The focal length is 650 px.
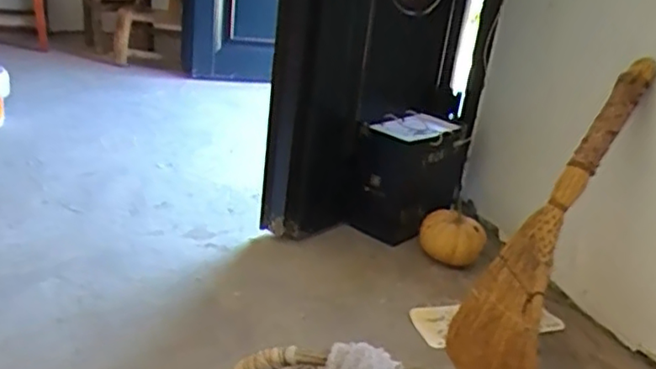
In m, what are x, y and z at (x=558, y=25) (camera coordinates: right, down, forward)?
(0.604, -0.417, 1.716)

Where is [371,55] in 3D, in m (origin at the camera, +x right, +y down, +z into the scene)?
(0.102, -0.304, 1.547)

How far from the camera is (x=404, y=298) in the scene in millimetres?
1499

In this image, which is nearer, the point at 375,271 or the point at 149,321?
the point at 149,321

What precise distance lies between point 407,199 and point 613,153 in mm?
529

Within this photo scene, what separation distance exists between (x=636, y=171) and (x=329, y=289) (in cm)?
72.2

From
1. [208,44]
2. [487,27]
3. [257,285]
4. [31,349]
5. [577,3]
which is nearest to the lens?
[31,349]

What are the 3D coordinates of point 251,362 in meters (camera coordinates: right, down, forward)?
(-0.084, 0.196, 0.714)

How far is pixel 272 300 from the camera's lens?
1.45 metres

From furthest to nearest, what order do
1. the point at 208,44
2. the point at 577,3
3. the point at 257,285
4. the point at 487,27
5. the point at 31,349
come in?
1. the point at 208,44
2. the point at 487,27
3. the point at 577,3
4. the point at 257,285
5. the point at 31,349

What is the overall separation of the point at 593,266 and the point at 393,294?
47.1 cm

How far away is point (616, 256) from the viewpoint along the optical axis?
1.46m

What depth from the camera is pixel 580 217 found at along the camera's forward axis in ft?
5.01

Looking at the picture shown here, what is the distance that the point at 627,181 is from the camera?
1.43m

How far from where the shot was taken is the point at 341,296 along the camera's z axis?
1482 millimetres

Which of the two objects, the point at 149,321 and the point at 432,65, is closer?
the point at 149,321

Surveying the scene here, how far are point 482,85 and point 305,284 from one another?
77.4 centimetres

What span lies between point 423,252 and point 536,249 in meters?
0.41

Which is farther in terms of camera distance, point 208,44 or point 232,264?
point 208,44

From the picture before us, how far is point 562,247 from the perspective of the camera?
1.57 m

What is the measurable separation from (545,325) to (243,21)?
155.3 cm

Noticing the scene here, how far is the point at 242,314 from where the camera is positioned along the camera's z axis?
1.38 m

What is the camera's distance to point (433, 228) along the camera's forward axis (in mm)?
1595
